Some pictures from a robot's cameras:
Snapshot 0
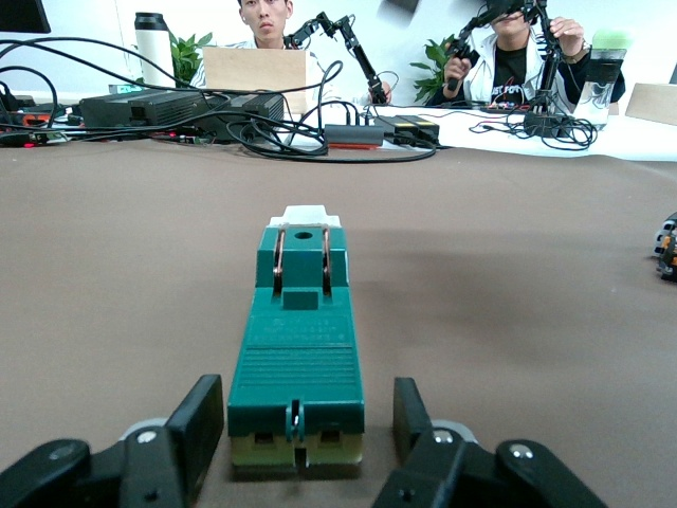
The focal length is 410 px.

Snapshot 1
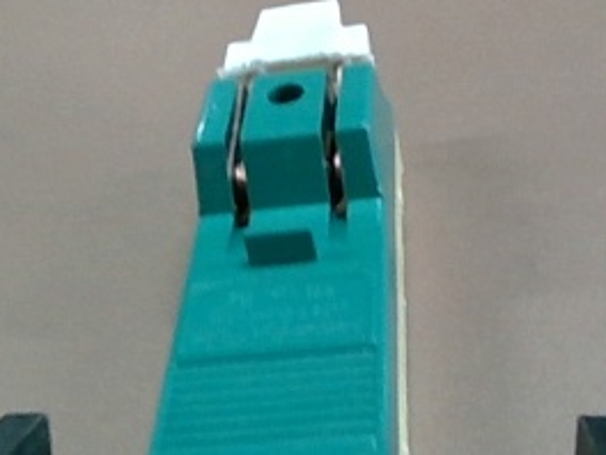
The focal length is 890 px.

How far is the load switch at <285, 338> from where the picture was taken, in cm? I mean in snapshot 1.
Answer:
About 17.6 cm
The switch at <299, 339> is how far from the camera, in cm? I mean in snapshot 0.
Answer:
About 15.6 cm
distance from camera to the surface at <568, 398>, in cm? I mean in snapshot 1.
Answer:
About 18.8 cm
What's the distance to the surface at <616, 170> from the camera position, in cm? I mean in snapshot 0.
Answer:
About 55.0 cm
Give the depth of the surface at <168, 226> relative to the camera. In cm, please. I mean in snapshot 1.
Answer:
About 25.8 cm
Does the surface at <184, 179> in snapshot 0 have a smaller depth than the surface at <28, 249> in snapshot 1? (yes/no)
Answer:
No
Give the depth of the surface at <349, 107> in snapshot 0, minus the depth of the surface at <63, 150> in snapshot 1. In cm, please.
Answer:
41.0 cm
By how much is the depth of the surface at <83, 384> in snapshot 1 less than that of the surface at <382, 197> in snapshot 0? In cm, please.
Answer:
19.3 cm
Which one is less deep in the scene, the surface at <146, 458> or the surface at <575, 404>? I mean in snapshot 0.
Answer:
The surface at <146, 458>
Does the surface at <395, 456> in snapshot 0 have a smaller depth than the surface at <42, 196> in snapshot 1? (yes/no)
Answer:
Yes
